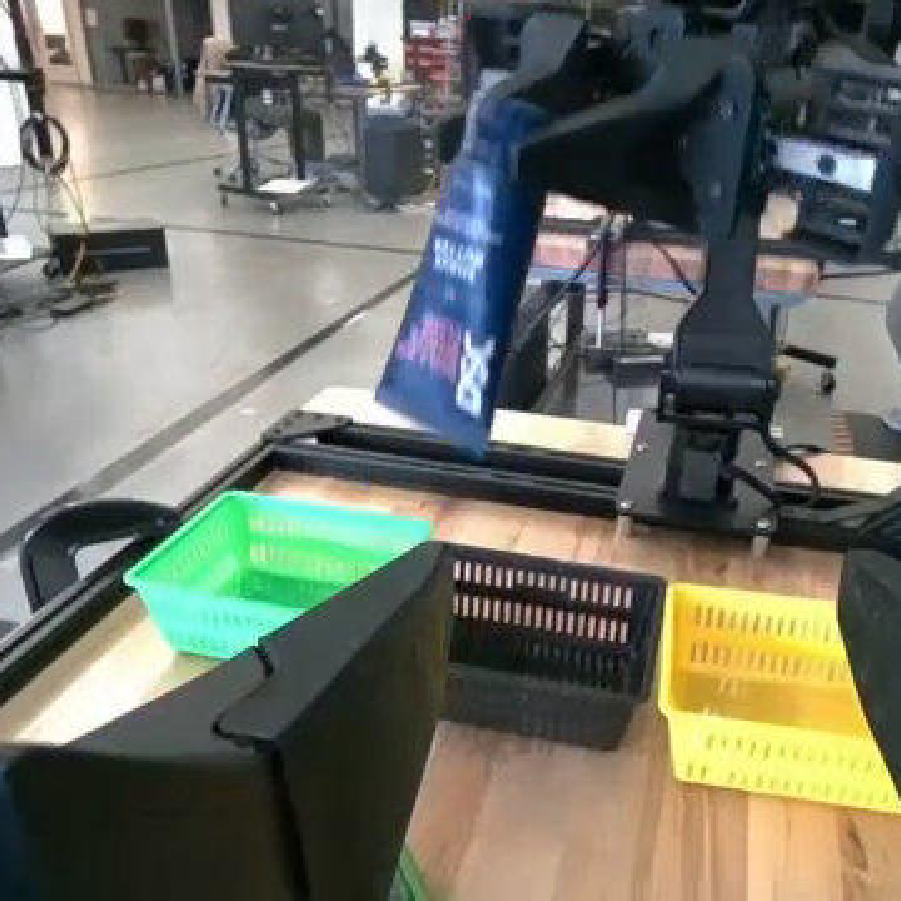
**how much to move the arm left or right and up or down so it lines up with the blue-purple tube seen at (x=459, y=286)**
Needs 46 millimetres to the left and 20 millimetres up to point at the blue-purple tube seen at (x=459, y=286).

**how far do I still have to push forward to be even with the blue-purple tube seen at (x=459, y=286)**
150 millimetres in the pointing direction.

